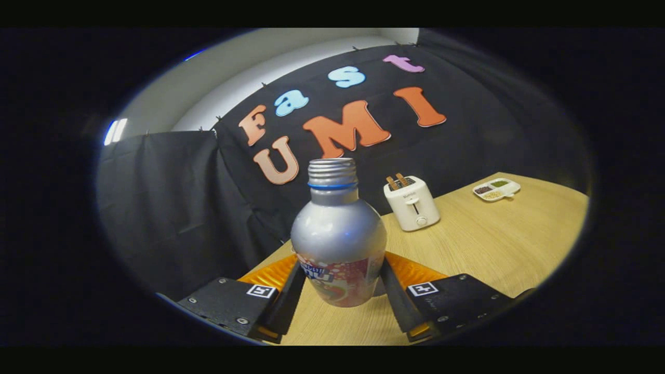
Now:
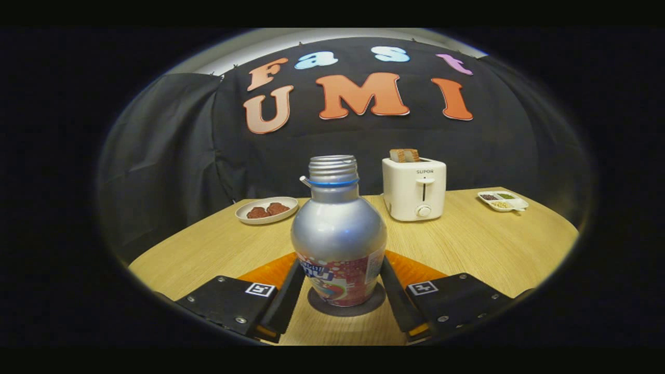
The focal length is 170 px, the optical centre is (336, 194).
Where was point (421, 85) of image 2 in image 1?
[388, 103]
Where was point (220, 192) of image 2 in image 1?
[268, 237]
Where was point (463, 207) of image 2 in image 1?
[460, 205]
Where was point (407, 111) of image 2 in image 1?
[388, 135]
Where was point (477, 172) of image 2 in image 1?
[470, 163]
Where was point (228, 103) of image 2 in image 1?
[238, 159]
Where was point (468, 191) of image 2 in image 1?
[466, 188]
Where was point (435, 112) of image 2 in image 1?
[411, 127]
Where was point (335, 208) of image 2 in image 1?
moved
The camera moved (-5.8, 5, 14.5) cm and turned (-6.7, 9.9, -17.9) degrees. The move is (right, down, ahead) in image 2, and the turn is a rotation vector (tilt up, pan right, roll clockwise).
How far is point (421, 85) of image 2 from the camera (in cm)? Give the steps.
Same point in image 1: (388, 103)
Lens distortion: too large to triangulate
Depth by eye ≈ 48.4 cm
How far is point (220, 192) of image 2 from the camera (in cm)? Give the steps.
Same point in image 1: (268, 237)
Lens distortion: too large to triangulate
Depth by eye ≈ 85.8 cm
